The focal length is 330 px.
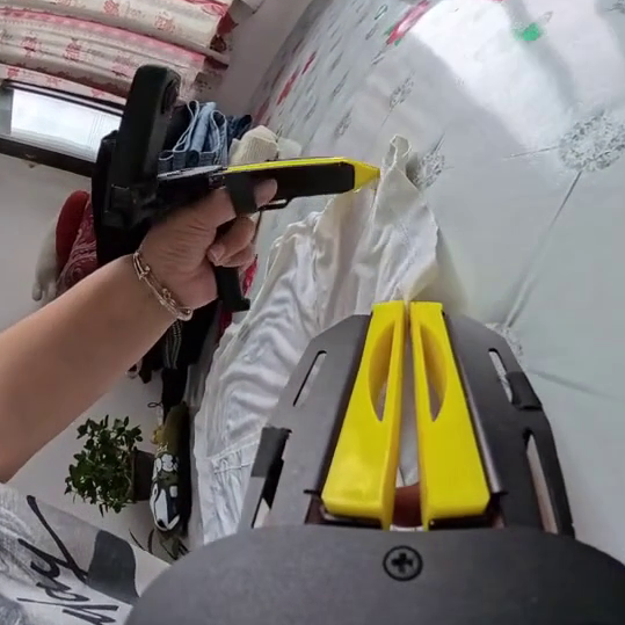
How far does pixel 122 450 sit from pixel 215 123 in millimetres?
1356

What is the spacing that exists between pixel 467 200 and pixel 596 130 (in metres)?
0.09

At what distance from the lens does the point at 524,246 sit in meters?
0.15

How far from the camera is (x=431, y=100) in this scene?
0.26 metres

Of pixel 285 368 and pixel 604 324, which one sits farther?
pixel 285 368

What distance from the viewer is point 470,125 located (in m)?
0.20

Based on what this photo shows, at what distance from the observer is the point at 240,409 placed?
52.7cm

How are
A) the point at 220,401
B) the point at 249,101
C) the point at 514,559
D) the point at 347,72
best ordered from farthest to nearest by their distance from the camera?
the point at 249,101 > the point at 220,401 > the point at 347,72 > the point at 514,559

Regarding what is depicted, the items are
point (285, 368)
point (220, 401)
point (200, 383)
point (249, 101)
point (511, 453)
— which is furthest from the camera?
point (249, 101)

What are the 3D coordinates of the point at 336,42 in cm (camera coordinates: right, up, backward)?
(2.2, 69.4, -68.2)

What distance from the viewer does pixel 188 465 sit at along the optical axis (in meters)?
0.95

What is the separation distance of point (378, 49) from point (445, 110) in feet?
1.01

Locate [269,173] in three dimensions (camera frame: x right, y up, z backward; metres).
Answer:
(-0.034, 0.099, -0.226)

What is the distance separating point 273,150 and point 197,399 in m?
0.73

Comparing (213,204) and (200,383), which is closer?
(213,204)

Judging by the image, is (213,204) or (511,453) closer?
(511,453)

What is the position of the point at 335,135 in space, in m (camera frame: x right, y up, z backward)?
(0.025, 0.264, -0.449)

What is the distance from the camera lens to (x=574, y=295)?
0.12 m

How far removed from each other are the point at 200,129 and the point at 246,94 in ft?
4.64

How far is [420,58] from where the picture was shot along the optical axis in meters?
0.29

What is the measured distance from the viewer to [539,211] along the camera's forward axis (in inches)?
5.54

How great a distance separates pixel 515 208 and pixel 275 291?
1.235 feet

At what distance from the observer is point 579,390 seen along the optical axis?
0.347 ft
